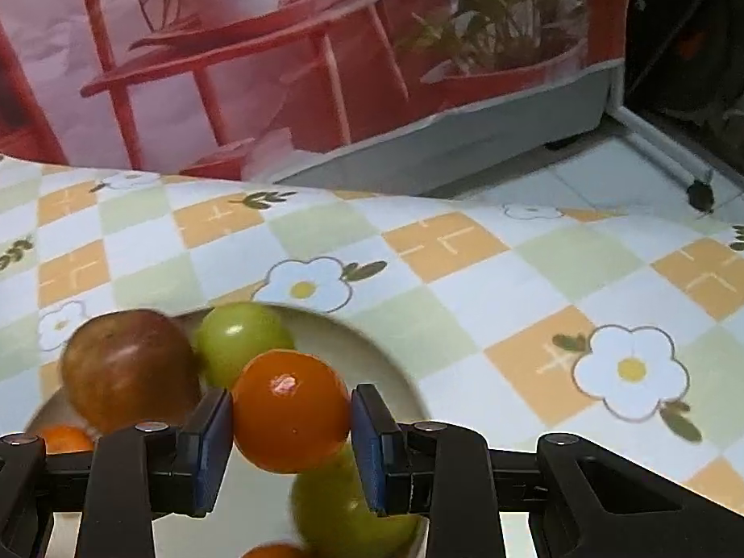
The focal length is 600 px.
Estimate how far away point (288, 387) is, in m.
0.137
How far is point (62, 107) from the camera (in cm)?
80.2
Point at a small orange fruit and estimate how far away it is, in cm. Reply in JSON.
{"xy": [292, 410], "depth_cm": 13.6}
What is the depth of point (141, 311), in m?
0.266
